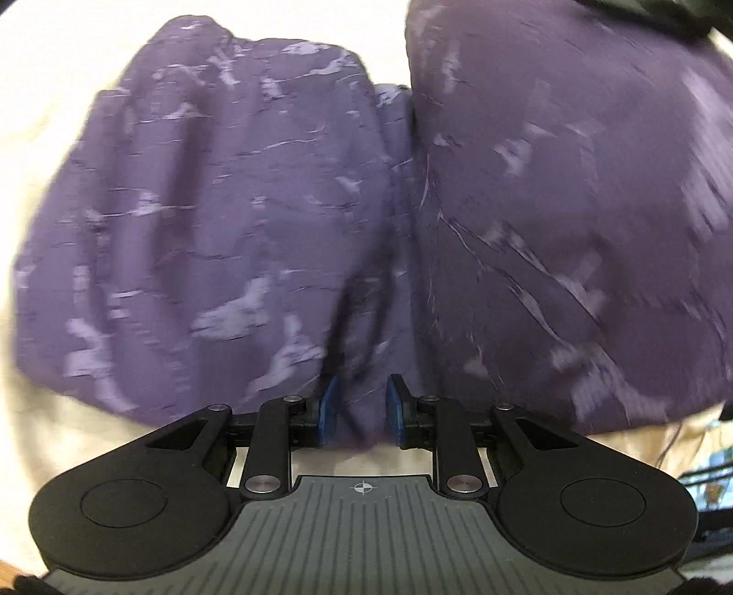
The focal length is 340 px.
What's the depth to pixel column 526, row 462?
A) 13 centimetres
B) 6 centimetres
B

What's the z-distance of pixel column 356, row 527 from the camera?
A) 5 centimetres
B) 9 centimetres
A

What's the distance from my viewpoint to pixel column 132, row 488?
A) 5 centimetres
B) 7 centimetres
A

From the camera's viewpoint, is pixel column 132, row 540 closer in than pixel column 279, row 487?
A) Yes
B) No
A

camera to pixel column 415, row 482 distance pls
A) 3 centimetres
B) 6 centimetres
B

